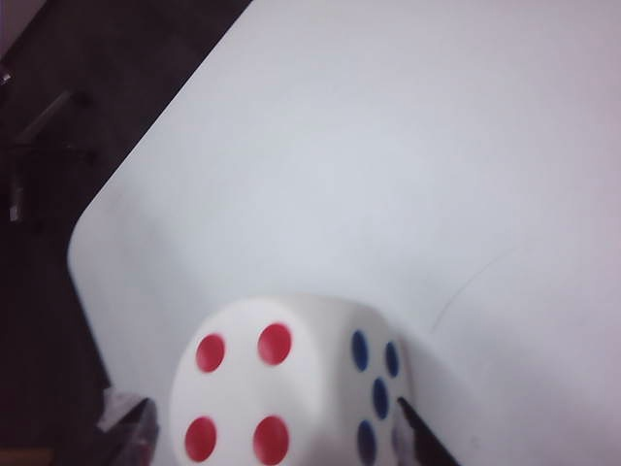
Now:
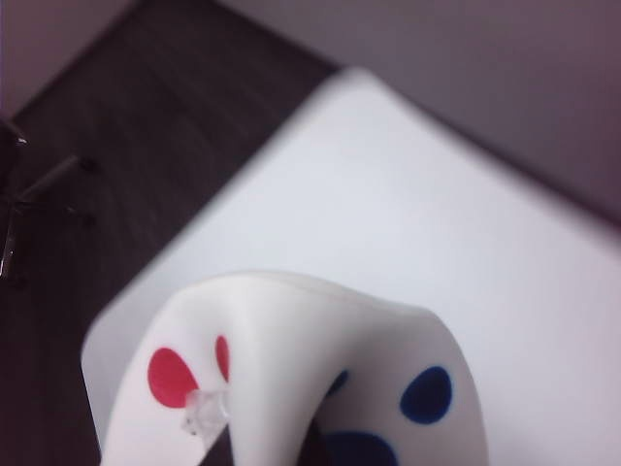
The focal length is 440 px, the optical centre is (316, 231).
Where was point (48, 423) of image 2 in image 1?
[83, 357]
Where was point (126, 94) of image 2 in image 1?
[107, 16]
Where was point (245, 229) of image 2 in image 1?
[231, 81]
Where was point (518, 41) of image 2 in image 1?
out of view
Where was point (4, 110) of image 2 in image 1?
out of view
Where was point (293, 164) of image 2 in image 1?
out of view
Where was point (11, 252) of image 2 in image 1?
[20, 197]
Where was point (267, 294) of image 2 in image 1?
moved
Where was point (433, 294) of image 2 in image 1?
[496, 99]
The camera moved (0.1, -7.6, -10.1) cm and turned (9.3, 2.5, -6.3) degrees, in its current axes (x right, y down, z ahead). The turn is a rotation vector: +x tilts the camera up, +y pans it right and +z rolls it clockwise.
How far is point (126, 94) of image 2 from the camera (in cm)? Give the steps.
Match in image 1: (107, 16)
Lens distortion: small
With the camera's turn undone = (107, 16) rotated by (-9.3, -2.5, 6.3) degrees = (118, 74)
Shift in y = 74 - 94 = -20 px
Pixels from centre = 74 - 231 = -157 px
Depth = (focal length * move down - pixels from centre * move ahead) / shift = (440 * (-7.6) - (-157) * (-10.1)) / (-20) = (-3344 - 1585.7) / (-20) = -4929.7 / (-20) = 246.5 cm
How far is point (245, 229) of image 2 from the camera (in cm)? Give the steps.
Match in image 1: (231, 81)
Lens distortion: small
With the camera's turn undone = (231, 81) rotated by (-9.3, -2.5, 6.3) degrees = (228, 147)
Shift in y = 147 - 229 = -82 px
Pixels from centre = 147 - 231 = -84 px
Depth = (focal length * move down - pixels from centre * move ahead) / shift = (440 * (-7.6) - (-84) * (-10.1)) / (-82) = (-3344 - 848.4) / (-82) = -4192.4 / (-82) = 51.1 cm
